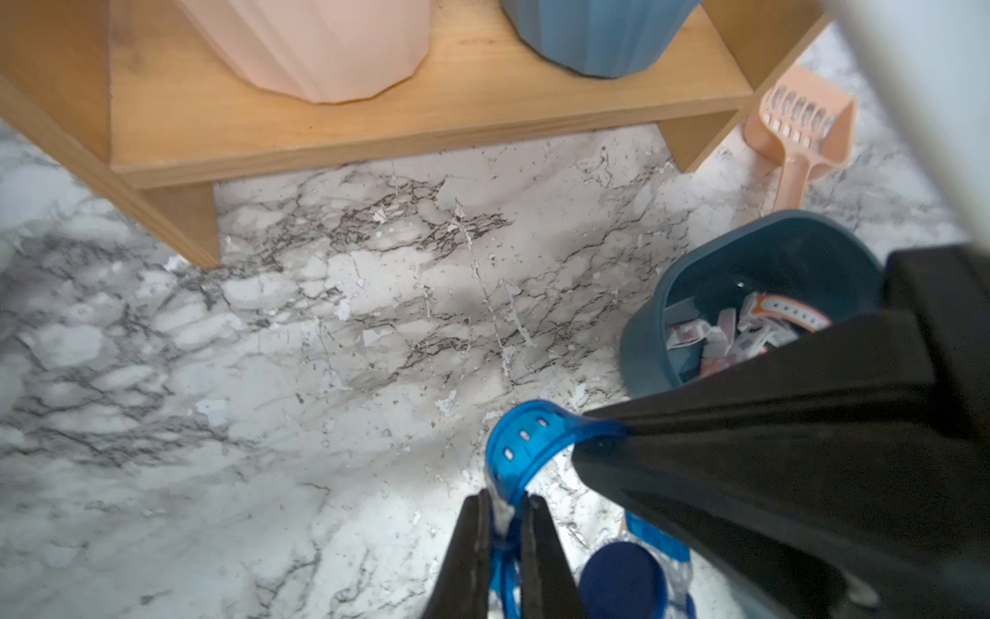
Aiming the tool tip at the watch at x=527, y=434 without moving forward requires 7 millimetres to the right and 17 millimetres up.
